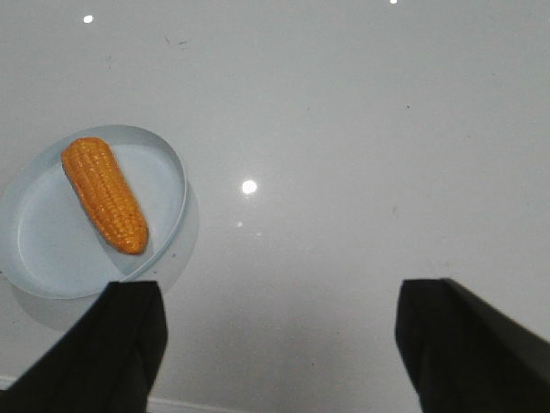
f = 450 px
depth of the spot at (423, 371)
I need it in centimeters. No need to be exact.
9 centimeters
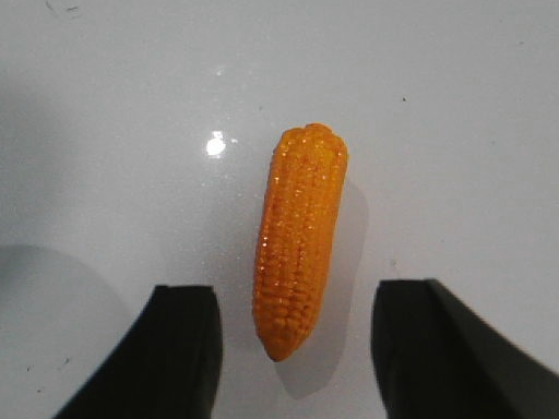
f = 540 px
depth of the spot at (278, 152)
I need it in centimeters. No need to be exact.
32 centimeters
